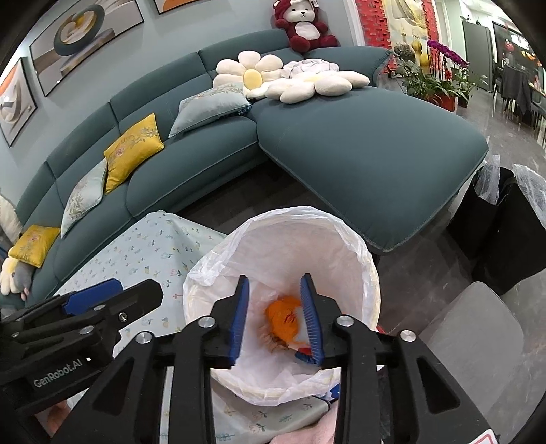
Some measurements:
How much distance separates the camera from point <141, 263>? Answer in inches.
14.9 inches.

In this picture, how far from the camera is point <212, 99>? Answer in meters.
It's 0.868 meters away.

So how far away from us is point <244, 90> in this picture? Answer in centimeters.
About 108.3 centimeters from the camera.

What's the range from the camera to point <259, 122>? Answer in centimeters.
Depth: 86.1 centimeters.

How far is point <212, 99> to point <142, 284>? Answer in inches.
That's roughly 41.1 inches.

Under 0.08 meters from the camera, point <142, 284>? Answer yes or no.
no

